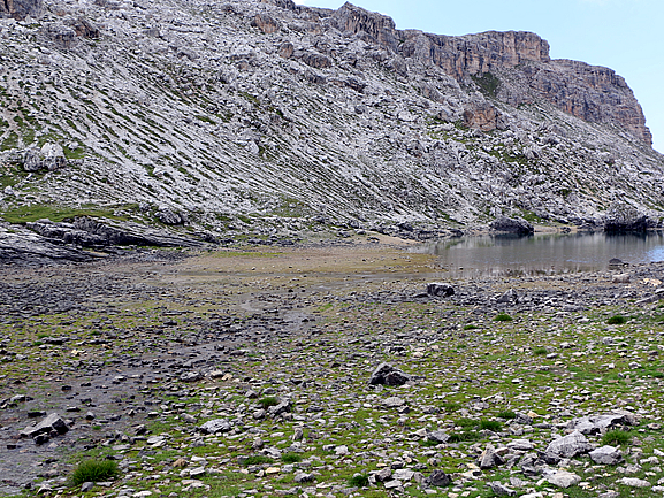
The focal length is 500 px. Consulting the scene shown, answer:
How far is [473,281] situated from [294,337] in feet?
93.5

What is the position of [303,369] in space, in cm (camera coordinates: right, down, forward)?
(-124, 512, 2152)

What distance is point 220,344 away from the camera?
26381 mm

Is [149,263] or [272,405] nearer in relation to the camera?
[272,405]

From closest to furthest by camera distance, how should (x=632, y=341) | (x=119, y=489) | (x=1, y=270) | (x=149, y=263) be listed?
1. (x=119, y=489)
2. (x=632, y=341)
3. (x=1, y=270)
4. (x=149, y=263)

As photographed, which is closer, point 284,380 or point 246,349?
point 284,380

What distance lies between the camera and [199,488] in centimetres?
1178

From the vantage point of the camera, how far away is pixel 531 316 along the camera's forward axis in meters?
30.4

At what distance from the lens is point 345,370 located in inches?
832

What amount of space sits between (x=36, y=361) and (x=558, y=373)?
71.9 ft

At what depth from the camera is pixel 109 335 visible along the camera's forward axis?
27656 mm

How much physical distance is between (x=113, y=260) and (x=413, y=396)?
63.2 meters

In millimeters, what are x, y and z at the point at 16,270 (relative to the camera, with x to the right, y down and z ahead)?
(-36727, 2522, 57891)

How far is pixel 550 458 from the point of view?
12.0 meters

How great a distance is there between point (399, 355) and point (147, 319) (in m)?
17.5

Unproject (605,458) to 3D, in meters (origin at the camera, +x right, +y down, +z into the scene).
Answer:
(6.10, 4.66, 11.49)

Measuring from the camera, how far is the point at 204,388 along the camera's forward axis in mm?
19435

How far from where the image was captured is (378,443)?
13.8 metres

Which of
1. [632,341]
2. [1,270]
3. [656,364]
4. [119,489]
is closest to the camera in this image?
[119,489]

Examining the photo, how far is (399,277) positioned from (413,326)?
25.4m

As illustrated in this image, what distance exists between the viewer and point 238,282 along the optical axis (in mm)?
51215

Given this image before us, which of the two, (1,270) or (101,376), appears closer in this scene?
(101,376)

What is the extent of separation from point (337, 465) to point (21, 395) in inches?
497
